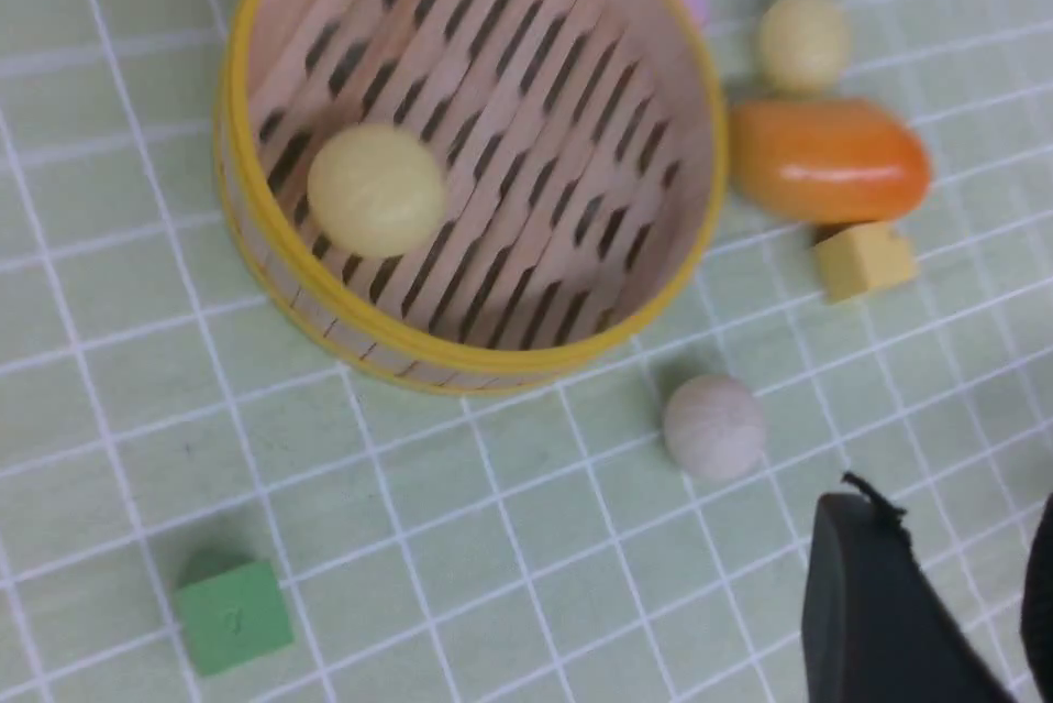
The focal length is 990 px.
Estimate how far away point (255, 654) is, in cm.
38.4
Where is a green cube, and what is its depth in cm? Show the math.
Location: (234, 618)
Edge pixels: (216, 574), (249, 660)
Size in the image = √((249 - 216)² + (660 - 574)²) = 92 px
True size ≈ 3.5 cm
Depth = focal length × true size / size in the image = 990 × 3.5 / 92 = 37.7 cm
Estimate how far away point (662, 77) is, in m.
0.51
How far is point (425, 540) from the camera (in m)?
0.45
